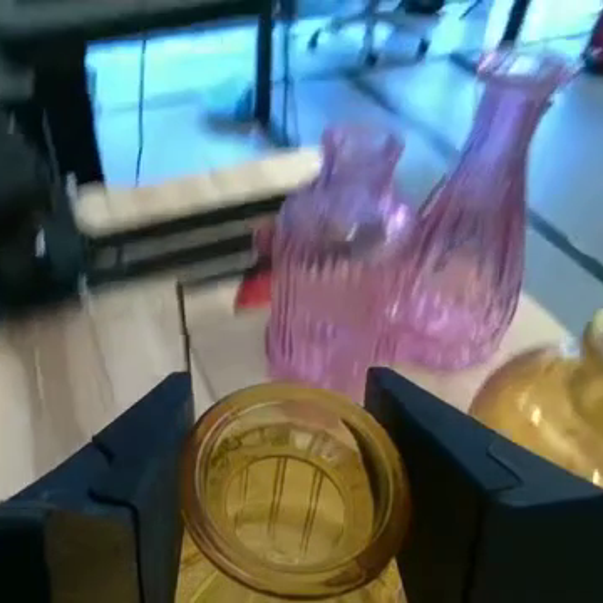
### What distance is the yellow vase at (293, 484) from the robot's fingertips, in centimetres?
2.2 centimetres

